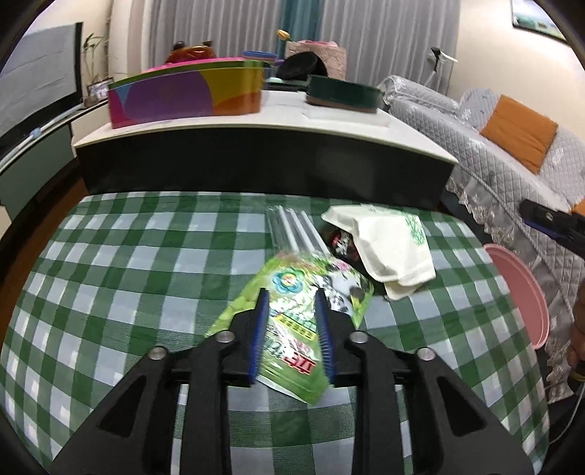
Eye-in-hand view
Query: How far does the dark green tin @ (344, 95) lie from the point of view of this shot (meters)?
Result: The camera is 0.315 meters from the dark green tin @ (344, 95).
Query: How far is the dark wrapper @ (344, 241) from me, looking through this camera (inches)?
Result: It's 8.4 inches away.
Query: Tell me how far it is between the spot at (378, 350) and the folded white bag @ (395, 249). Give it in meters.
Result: Around 0.148 meters.
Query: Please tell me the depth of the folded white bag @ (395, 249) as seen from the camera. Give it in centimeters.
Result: That's 19.6 centimeters.
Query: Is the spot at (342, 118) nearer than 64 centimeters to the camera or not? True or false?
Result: True
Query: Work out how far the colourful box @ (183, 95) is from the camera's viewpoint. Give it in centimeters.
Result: Depth: 21.8 centimeters.
